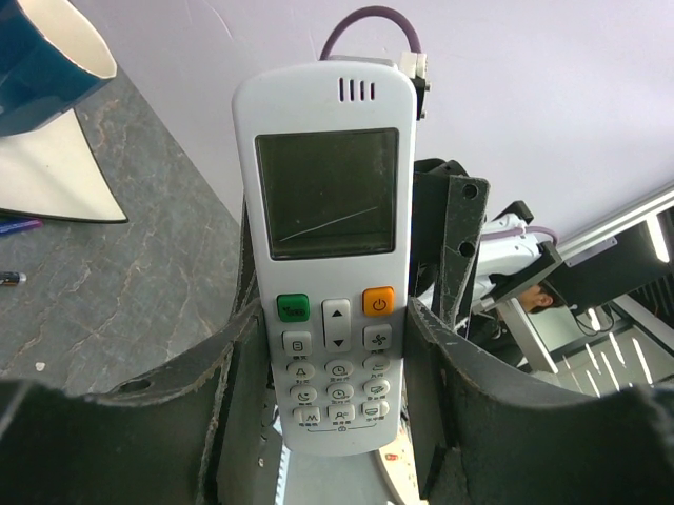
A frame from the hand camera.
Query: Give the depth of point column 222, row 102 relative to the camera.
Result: approximately 683 mm
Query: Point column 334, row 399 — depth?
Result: approximately 144 mm
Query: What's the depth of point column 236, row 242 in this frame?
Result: approximately 687 mm
